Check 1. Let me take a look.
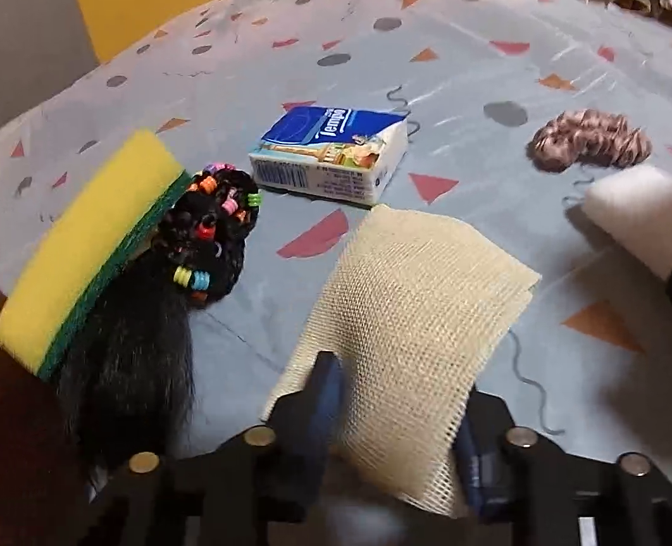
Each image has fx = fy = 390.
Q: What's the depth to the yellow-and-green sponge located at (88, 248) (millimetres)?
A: About 119 millimeters.
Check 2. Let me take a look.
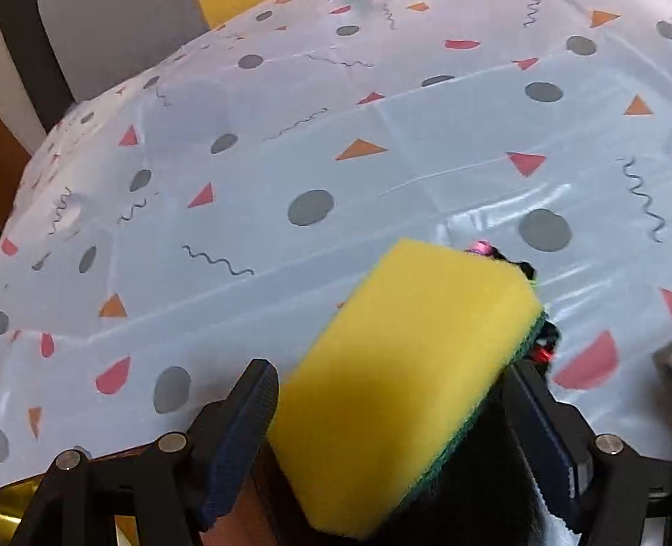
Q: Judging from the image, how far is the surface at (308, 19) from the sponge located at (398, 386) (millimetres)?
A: roughly 555 millimeters
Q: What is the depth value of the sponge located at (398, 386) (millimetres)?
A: Its depth is about 115 millimeters.
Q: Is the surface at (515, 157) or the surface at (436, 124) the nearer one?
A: The surface at (515, 157) is in front.
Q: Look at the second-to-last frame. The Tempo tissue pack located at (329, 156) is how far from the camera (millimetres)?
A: Somewhere near 183 millimeters.
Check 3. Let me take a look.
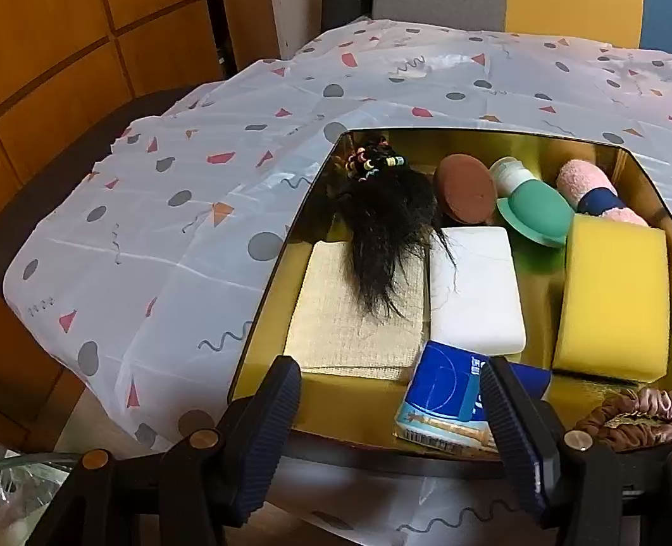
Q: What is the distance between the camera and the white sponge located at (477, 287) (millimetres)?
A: I'd estimate 234 millimeters.
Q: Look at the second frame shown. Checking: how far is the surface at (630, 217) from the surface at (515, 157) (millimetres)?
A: Around 84 millimeters, point to point.
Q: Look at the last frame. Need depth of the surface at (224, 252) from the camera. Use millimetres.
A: Depth: 323 millimeters.
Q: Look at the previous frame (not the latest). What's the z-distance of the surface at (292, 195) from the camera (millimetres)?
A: Depth: 261 millimeters.
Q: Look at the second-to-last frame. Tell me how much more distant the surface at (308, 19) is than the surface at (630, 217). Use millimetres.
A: The gap is 311 millimeters.
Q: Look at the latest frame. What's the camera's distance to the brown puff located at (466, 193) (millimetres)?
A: It's roughly 278 millimeters from the lens.
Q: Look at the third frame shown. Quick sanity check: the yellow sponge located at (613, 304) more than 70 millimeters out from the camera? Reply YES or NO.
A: YES
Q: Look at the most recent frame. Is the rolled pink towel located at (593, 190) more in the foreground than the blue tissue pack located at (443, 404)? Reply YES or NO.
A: NO
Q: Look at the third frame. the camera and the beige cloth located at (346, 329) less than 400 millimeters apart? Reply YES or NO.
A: YES
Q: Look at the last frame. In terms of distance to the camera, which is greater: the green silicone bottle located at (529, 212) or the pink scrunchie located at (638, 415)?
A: The green silicone bottle is more distant.
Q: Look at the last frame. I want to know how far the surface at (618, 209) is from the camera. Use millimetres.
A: 240 millimeters or so.
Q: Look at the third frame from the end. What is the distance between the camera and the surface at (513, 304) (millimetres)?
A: Somewhere near 99 millimeters.
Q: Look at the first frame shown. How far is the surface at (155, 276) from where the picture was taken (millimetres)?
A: Roughly 140 millimeters from the viewpoint.
